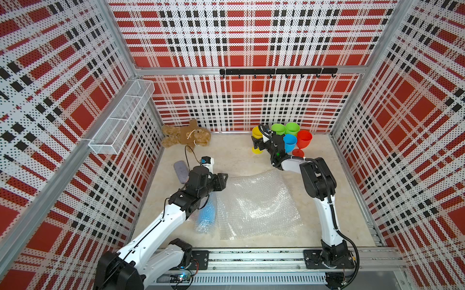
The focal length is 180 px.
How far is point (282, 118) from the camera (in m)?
1.215
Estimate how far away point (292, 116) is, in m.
1.205
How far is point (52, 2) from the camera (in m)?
0.538
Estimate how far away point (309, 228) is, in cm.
84.7
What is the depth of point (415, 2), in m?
0.685
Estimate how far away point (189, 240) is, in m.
0.809
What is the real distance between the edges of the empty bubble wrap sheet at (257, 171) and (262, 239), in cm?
34.4
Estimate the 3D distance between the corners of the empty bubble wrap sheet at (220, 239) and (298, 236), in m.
0.356
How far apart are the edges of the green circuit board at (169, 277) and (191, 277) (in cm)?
10.9
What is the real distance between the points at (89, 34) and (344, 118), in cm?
132.6
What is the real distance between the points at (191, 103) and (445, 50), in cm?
110.8
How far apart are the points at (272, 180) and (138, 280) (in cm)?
68.9
